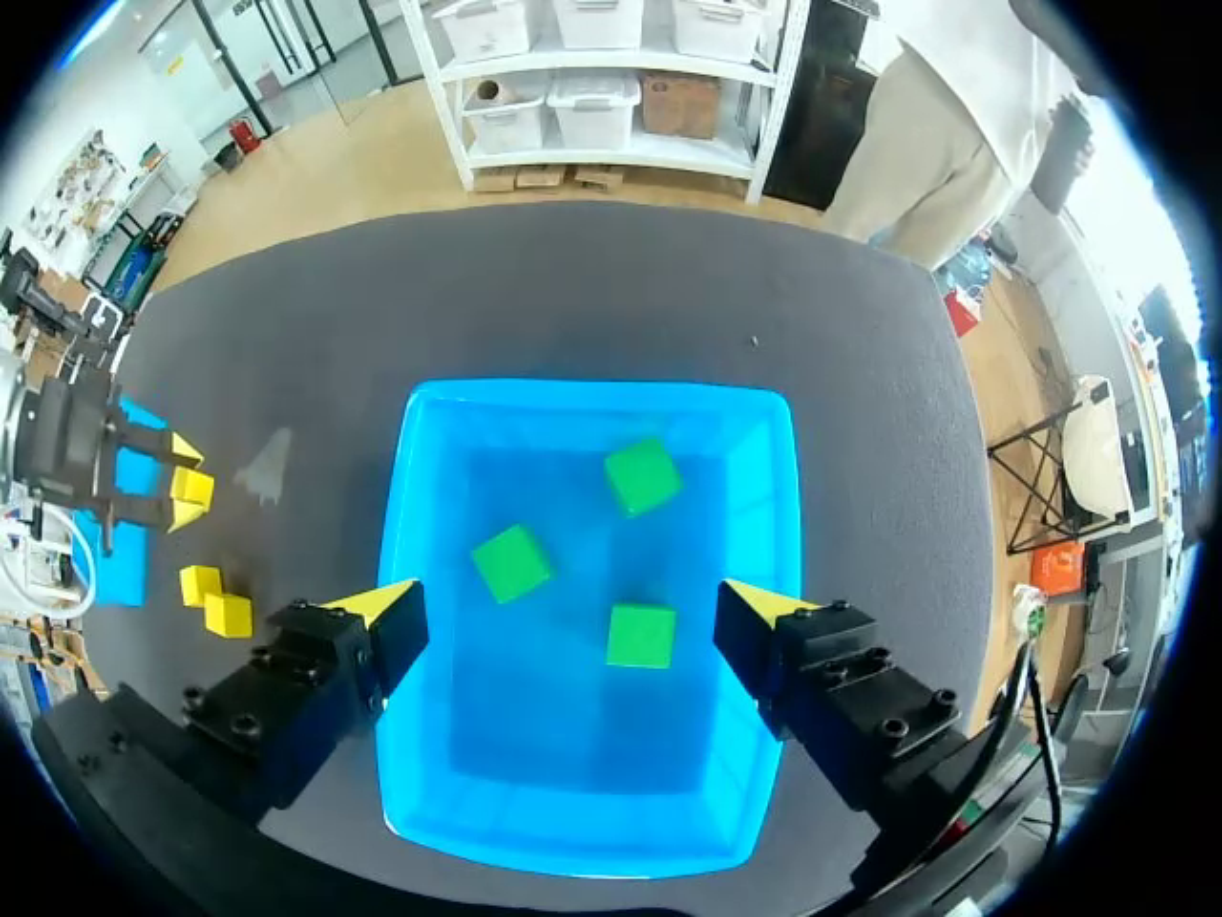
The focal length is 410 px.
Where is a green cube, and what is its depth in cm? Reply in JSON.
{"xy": [510, 562], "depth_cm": 19.0}
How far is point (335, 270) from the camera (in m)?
0.300
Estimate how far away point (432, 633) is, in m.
0.188
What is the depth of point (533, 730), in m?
0.185
